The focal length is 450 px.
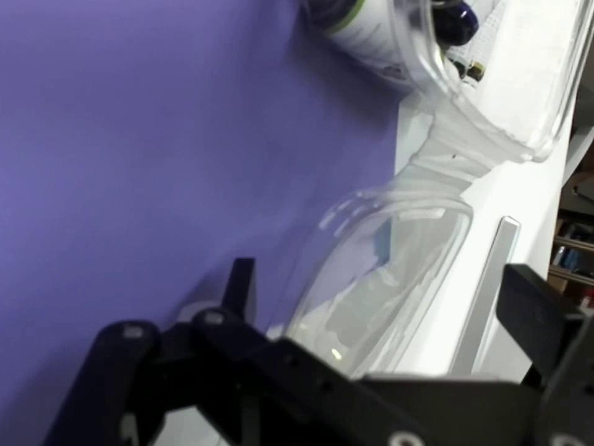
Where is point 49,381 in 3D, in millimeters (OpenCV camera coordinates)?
(-73, 46, 132)

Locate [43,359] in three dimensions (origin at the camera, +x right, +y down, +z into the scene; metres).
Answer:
(-0.073, 0.039, 0.130)

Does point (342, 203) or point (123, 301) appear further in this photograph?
point (342, 203)

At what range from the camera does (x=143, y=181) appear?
139 mm

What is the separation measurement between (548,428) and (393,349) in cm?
23.4

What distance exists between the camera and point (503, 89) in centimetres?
31.4

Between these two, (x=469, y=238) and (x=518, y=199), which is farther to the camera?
(x=518, y=199)

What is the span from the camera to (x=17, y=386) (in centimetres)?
12.6

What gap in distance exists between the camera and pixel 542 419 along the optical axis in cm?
7.5

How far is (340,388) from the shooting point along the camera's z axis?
8.4 centimetres

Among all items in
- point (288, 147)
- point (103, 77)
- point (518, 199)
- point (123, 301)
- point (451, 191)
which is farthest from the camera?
point (518, 199)

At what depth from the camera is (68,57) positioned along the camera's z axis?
0.12m

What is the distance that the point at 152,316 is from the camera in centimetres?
15.3

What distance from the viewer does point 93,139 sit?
0.12 m

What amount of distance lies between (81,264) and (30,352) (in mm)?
28

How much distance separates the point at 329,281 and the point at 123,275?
0.11m

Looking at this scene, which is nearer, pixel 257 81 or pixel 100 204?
pixel 100 204

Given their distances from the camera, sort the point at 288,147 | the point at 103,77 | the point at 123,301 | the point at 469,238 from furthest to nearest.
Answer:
the point at 469,238, the point at 288,147, the point at 123,301, the point at 103,77

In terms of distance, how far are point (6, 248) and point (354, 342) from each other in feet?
0.62

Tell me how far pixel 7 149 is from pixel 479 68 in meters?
0.21

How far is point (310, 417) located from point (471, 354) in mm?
387

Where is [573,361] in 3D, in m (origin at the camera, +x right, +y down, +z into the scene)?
(0.057, 0.028, 0.094)

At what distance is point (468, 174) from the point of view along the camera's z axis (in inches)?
12.47
